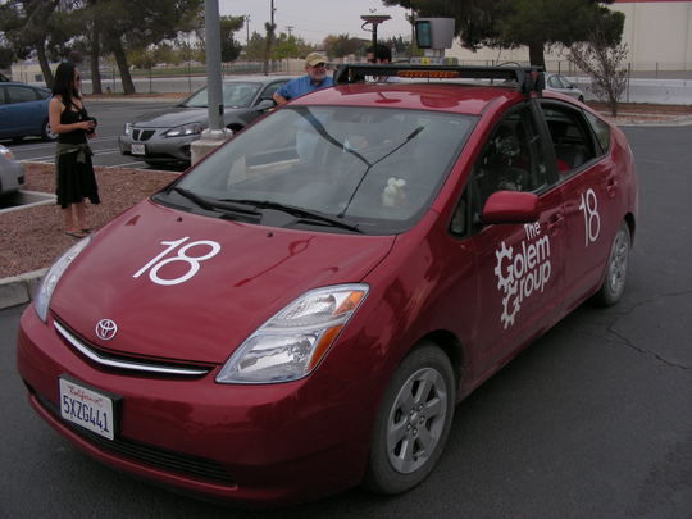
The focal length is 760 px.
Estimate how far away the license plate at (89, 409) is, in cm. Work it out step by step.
Edges: (60, 378), (112, 440)
Physical size ~ 28.6 cm
Apparent size = sqrt((112 - 60)**2 + (440 - 378)**2) = 81 px
Distance from the camera = focal length * physical size / apparent size = 760 * 28.6 / 81 = 268.3 cm
